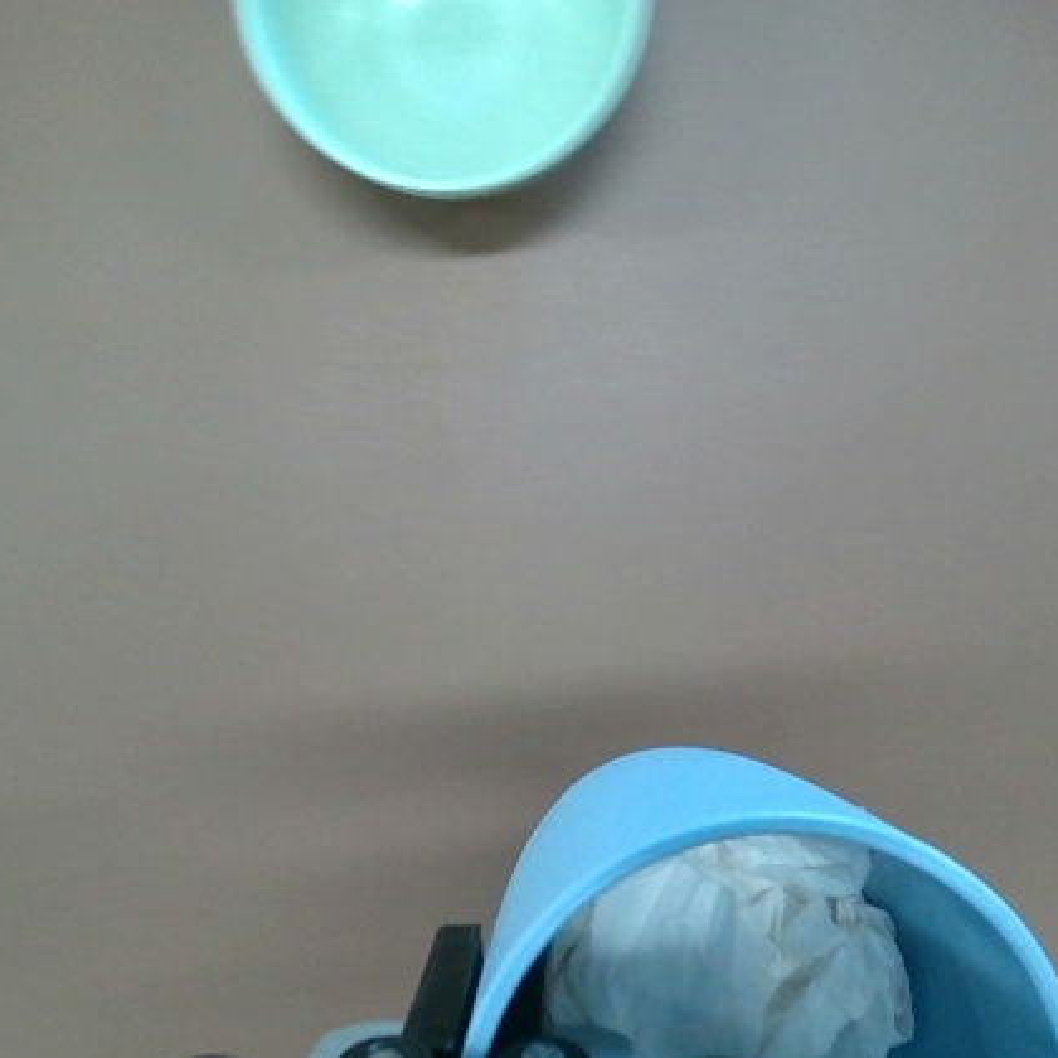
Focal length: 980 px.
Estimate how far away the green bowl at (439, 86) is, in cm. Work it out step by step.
Real size ≈ 11.9 cm
Opposite edges: (268, 99), (620, 99)
Size in the image = 620 − 268 = 352 px
Distance from the camera = focal length × real size ÷ size in the image = 980 × 11.9 ÷ 352 = 33.1 cm
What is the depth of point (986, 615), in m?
0.401
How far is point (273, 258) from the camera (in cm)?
38.4
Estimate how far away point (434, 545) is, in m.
0.396
